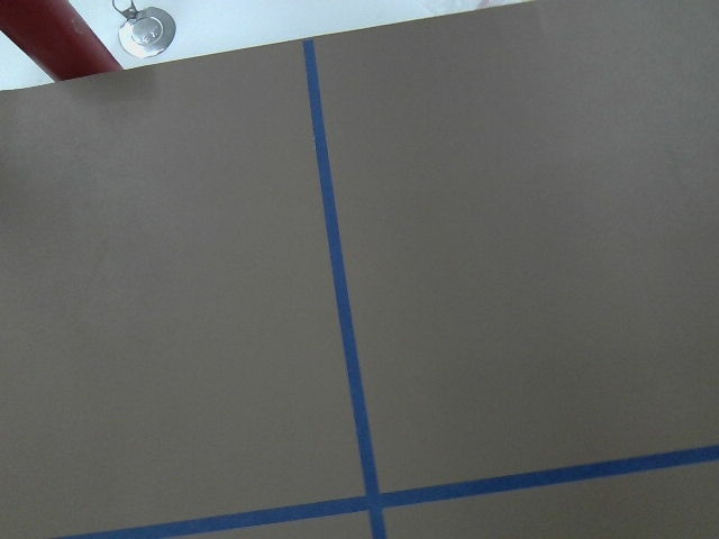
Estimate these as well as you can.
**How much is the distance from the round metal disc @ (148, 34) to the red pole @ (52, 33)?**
About 168 millimeters apart.

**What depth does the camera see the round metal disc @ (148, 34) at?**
It's roughly 613 millimeters from the lens.

